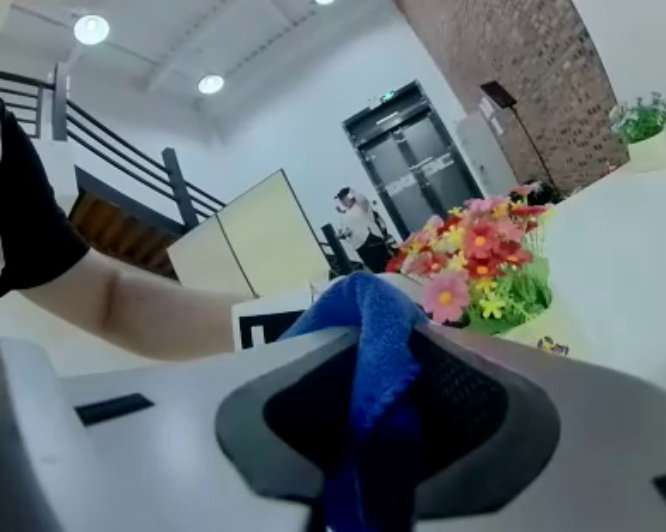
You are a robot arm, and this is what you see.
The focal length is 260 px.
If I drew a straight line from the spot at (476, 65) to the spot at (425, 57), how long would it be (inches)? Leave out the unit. 86.3
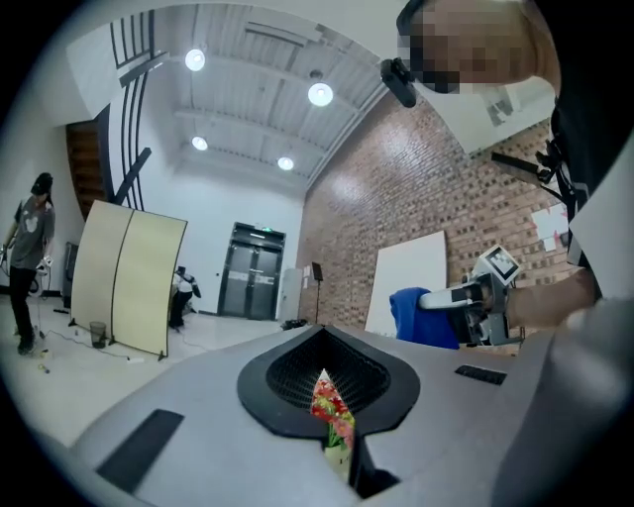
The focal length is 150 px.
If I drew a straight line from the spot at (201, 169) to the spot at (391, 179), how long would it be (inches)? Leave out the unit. 241.7
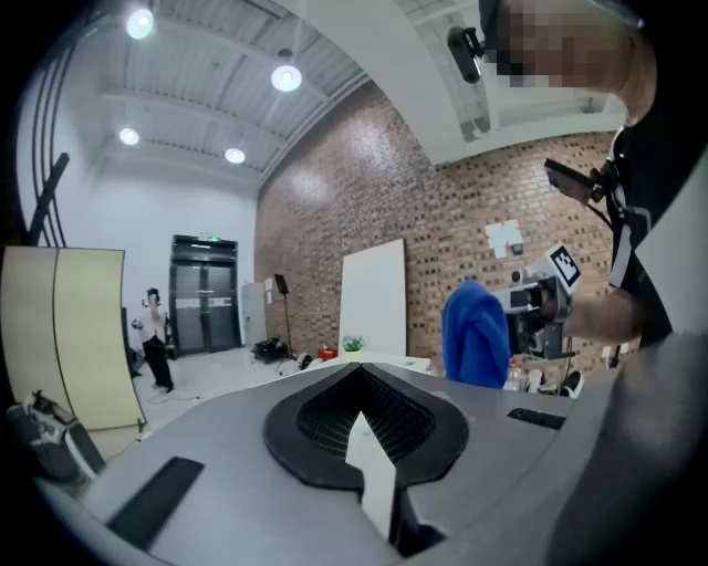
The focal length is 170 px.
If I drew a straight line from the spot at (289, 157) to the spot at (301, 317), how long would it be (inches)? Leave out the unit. 162.3
